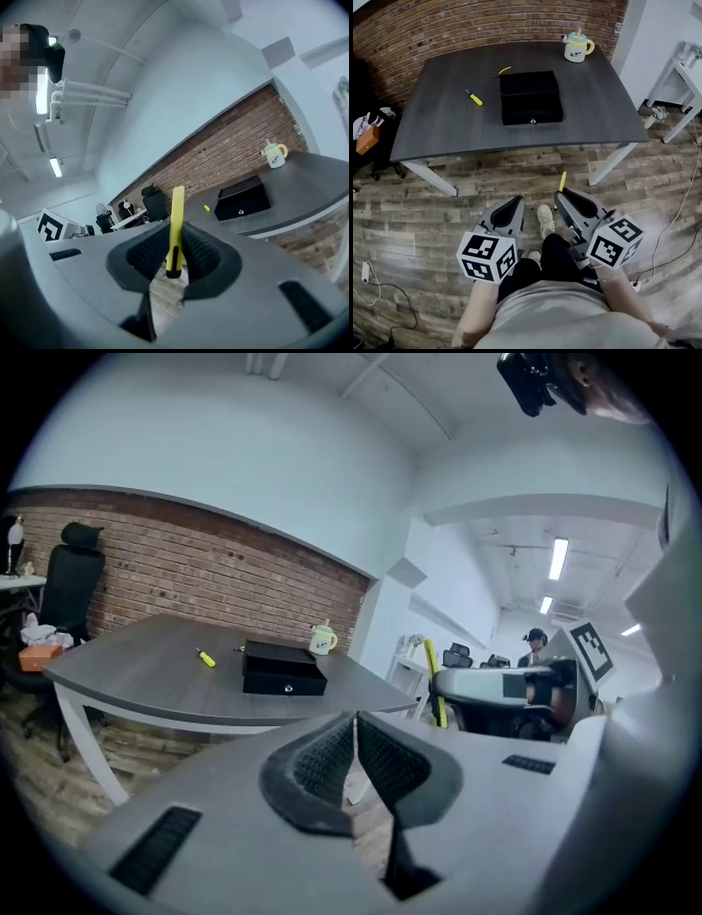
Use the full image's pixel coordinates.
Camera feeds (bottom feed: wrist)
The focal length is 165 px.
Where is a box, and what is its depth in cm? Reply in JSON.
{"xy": [282, 669], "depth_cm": 52.1}
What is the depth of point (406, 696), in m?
0.68
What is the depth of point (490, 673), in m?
0.11
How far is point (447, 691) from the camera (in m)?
0.12
